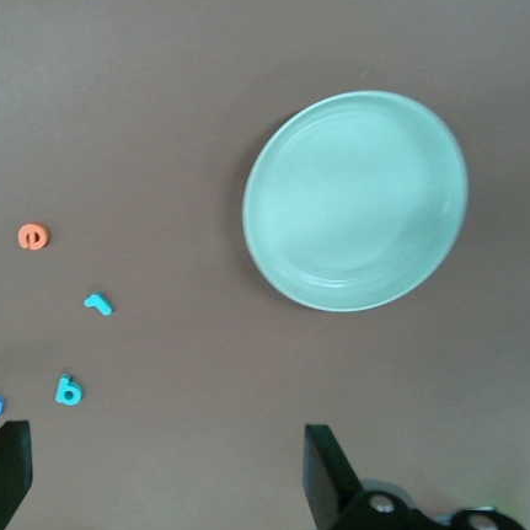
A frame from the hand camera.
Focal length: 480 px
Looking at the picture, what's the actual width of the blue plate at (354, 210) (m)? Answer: 0.200 m
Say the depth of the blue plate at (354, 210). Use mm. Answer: 442 mm
